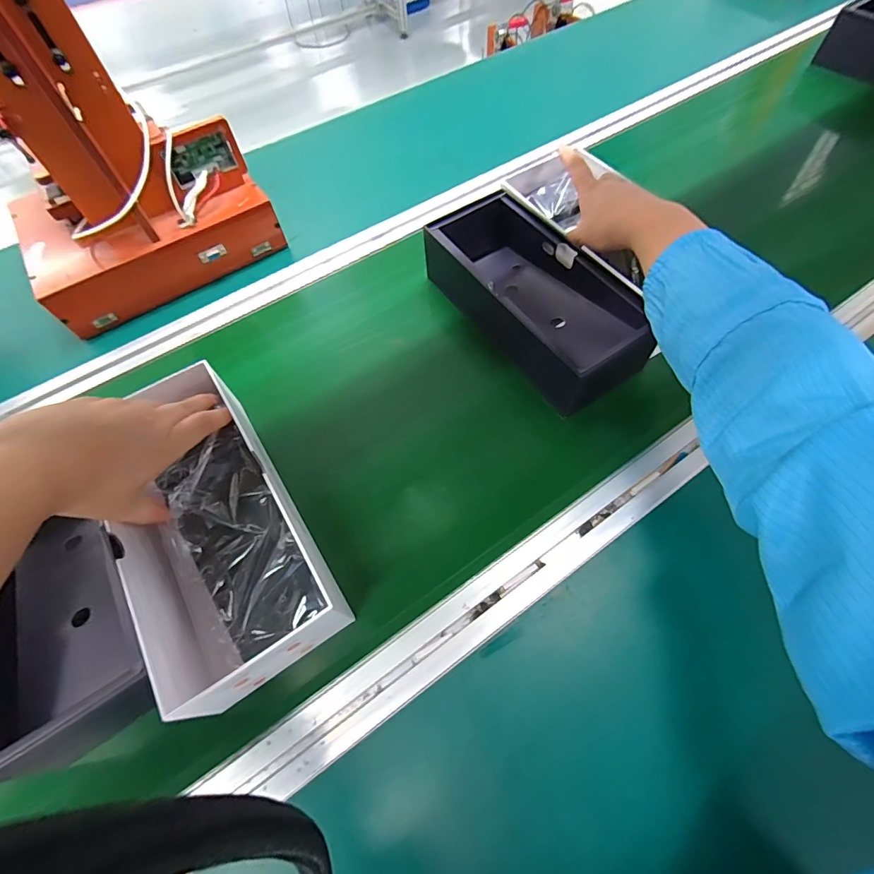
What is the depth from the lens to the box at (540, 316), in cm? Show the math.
Edge pixels: (457, 210), (625, 381)
Physical size parallel to the image plane ~ 26.3 cm
Apparent size = sqrt((625 - 457)**2 + (381 - 210)**2) = 240 px
Focal length ~ 430 px
Depth = focal length * physical size / apparent size = 430 * 26.3 / 240 = 47.1 cm
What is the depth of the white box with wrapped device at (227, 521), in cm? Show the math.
Edge pixels: (135, 394), (277, 674)
Physical size parallel to the image plane ~ 25.9 cm
Apparent size = sqrt((277 - 135)**2 + (674 - 394)**2) = 314 px
Depth = focal length * physical size / apparent size = 430 * 25.9 / 314 = 35.5 cm
